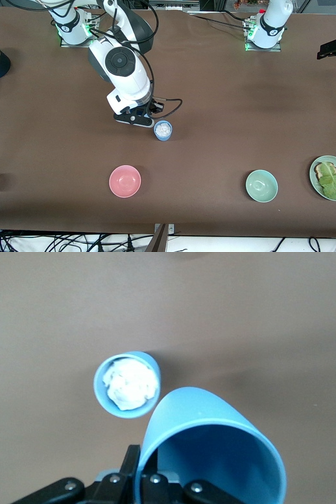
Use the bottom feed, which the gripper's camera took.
Is the light-blue cup near (217, 460) less than 8.3 cm from the camera? -> No
How far is point (135, 347) from me, looking through this camera? Tell me briefly. -> Maybe 39.1 cm.
Is point (308, 336) more than 59 cm from where the picture was taken? -> No
Point (104, 466): how much farther than point (260, 348)? Tell me briefly. -> Roughly 6.0 cm farther from the camera.
